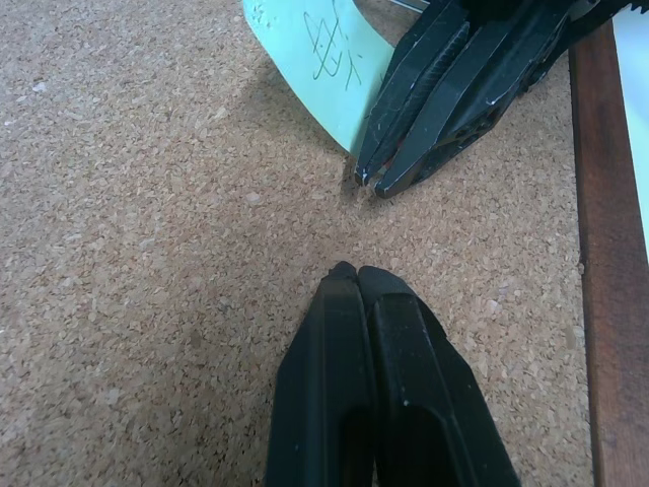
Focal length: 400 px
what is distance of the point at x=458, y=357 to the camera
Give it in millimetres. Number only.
69
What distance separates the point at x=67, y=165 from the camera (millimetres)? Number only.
118
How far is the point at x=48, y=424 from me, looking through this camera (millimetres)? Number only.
86
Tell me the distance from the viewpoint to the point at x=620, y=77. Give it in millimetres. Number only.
154
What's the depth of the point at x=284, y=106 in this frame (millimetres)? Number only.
135
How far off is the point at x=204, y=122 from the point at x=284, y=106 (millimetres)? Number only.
27
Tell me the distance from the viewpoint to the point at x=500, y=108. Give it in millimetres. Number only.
104
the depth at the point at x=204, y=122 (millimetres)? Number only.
129
